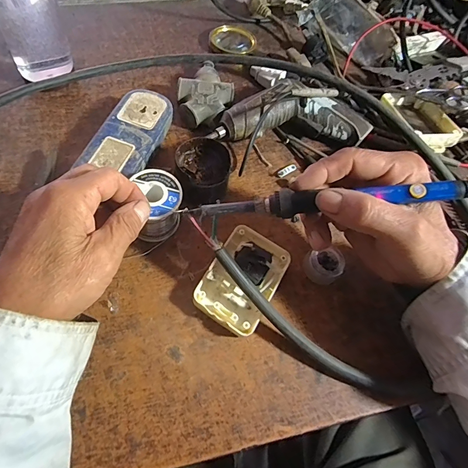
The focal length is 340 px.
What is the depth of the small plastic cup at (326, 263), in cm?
32.2
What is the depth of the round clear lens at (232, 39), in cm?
49.7
